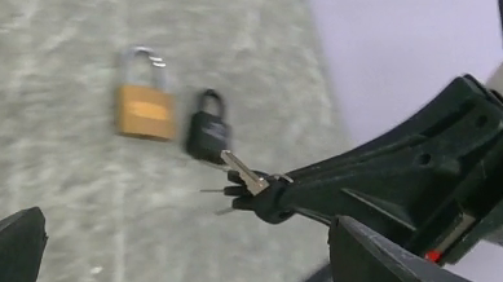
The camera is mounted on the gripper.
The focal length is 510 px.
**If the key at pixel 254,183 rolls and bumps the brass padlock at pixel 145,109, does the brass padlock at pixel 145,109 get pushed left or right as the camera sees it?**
left

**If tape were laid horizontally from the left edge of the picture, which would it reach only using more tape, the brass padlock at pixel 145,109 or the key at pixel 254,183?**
the key

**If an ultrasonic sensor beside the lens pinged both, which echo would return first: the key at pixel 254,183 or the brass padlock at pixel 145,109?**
the key

